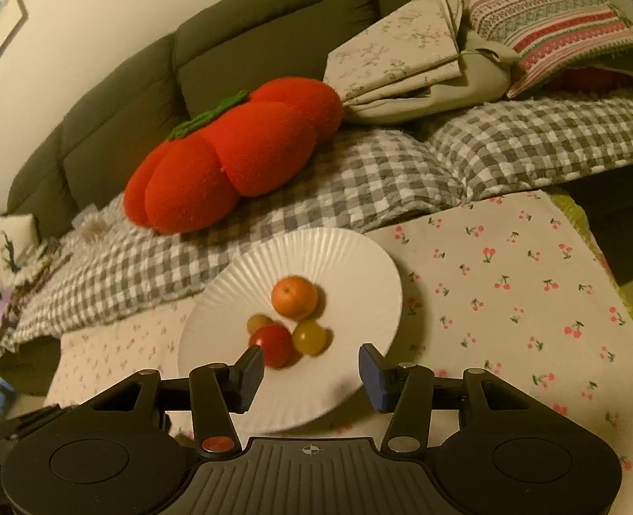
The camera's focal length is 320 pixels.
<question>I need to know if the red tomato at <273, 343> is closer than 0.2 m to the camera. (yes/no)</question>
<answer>No.</answer>
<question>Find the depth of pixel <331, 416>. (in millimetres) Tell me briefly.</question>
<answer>The z-distance from the camera to pixel <331, 416> is 215 mm.</answer>
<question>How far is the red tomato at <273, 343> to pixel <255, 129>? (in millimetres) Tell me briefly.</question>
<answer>The direct distance between the red tomato at <273, 343> and pixel <255, 129> works out to 237 mm.</answer>
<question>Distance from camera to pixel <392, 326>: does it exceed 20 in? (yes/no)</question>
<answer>No.</answer>
